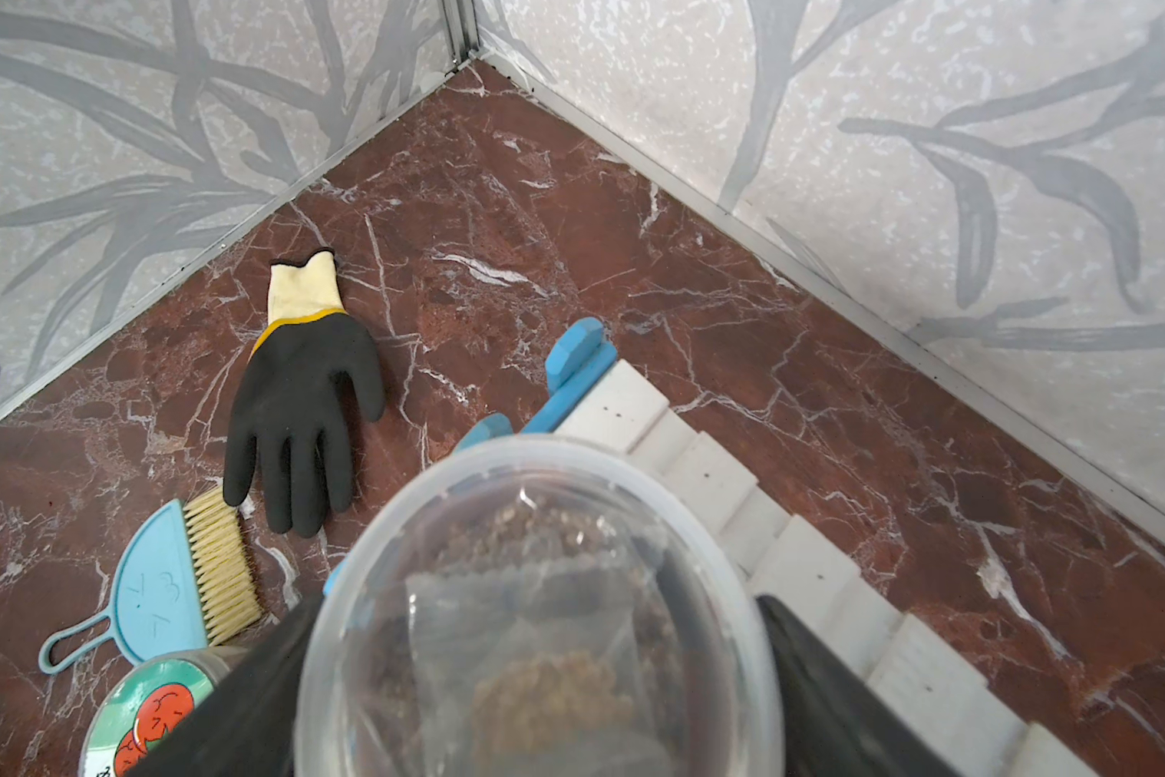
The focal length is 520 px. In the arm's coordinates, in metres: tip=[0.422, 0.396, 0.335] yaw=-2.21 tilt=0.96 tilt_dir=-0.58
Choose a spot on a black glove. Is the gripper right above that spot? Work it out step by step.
Black glove: at (315, 346)
Going straight down, the gripper lands at: (573, 620)
Error right in the picture: about -0.223 m
Error up in the picture: about 0.196 m
Picture right, in the arm's axes = (cos(yaw), sin(yaw)) = (cos(-2.21), sin(-2.21)) = (-0.597, -0.803)
Picture up, in the arm's axes = (-sin(yaw), cos(yaw)) = (0.803, -0.597)
Move = error right * picture right + error up * picture up = -0.223 * (-0.597, -0.803) + 0.196 * (0.803, -0.597) = (0.291, 0.062) m
Goal = tip + move = (0.422, 0.396) + (0.291, 0.062) = (0.713, 0.458) m
Length of the move = sqrt(0.291^2 + 0.062^2) = 0.298 m
Lined up (within 0.02 m)? 0.298 >= 0.02, so no
